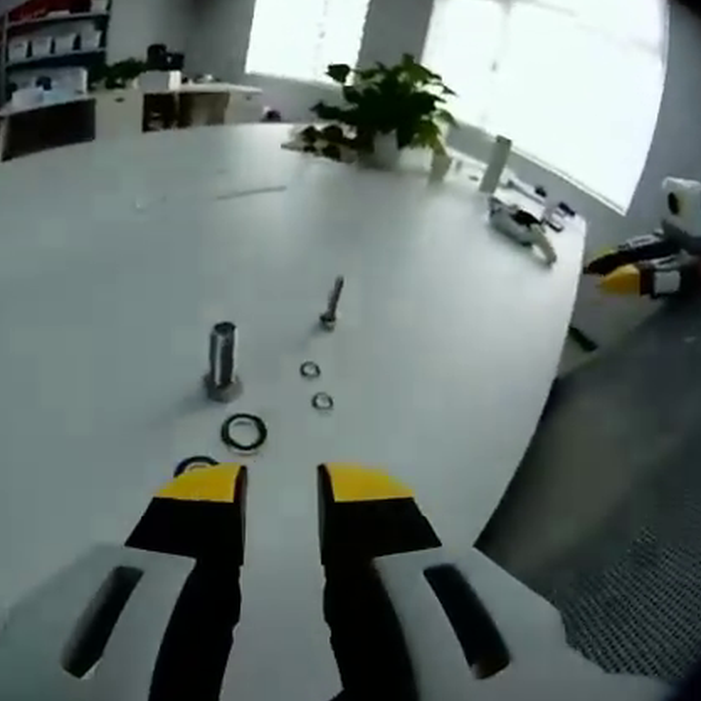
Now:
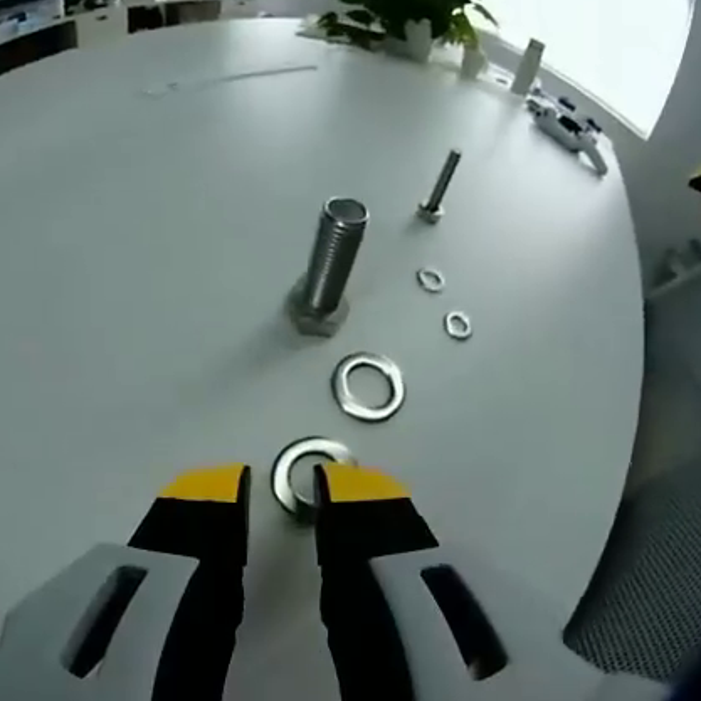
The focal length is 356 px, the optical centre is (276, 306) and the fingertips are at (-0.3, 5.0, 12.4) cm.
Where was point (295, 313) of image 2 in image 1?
[207, 385]
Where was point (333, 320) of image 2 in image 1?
[230, 392]
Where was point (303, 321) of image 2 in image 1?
[210, 391]
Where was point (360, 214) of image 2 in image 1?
[231, 332]
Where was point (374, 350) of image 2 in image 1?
[254, 413]
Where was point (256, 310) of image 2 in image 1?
[185, 382]
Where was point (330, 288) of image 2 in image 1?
[222, 373]
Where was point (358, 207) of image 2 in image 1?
[231, 328]
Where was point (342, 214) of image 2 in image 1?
[222, 333]
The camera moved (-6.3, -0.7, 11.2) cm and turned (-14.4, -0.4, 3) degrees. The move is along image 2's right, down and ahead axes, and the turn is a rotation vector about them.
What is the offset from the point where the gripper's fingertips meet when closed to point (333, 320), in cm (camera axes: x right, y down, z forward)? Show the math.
In image 1: (230, 392)
Lens distortion: small
Without the rotation = (230, 392) rotated by (14.4, 0.4, -3) degrees = (236, 303)
Shift in x = 236 − 333 = -97 px
Pixels from centre = 236 − 276 = -40 px
Depth = (focal length × move right − pixels from centre × move ahead) ÷ shift = (356 × (-6.3) − (-40) × 11.2) ÷ (-97) = (-2242.8 − (-448)) ÷ (-97) = -1794.8 ÷ (-97) = 18.5 cm
Right of the camera = (x − centre x) × depth ÷ focal length = (333 − 276) × 18.5 ÷ 356 = 3.0 cm
Down from the camera = (y − centre y) × depth ÷ focal length = (320 − 306) × 18.5 ÷ 356 = 0.7 cm
Offset = (right, down, depth) − fingertips = (3.0, 0.7, 18.5) − (-0.3, 5.0, 12.4) = (3.3, -4.3, 6.1) cm
Is that point where the fingertips would close? no
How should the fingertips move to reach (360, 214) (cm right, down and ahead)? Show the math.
In image 1: (231, 332)
Lens distortion: small
Without the rotation = (231, 332) rotated by (14.4, 0.4, -3) degrees = (232, 244)
Shift in x = 232 − 360 = -128 px
Pixels from centre = 232 − 276 = -44 px
Depth = (focal length × move right − pixels from centre × move ahead) ÷ shift = (356 × (-6.3) − (-44) × 11.2) ÷ (-128) = (-2242.8 − (-492.8)) ÷ (-128) = -1750 ÷ (-128) = 13.7 cm
Right of the camera ≈ 3.4 cm
Down from the camera ≈ -3.7 cm
Offset = (right, down, depth) − fingertips = (3.4, -3.7, 13.7) − (-0.3, 5.0, 12.4) = (3.7, -8.7, 1.3) cm
Is that point where the fingertips would close? no
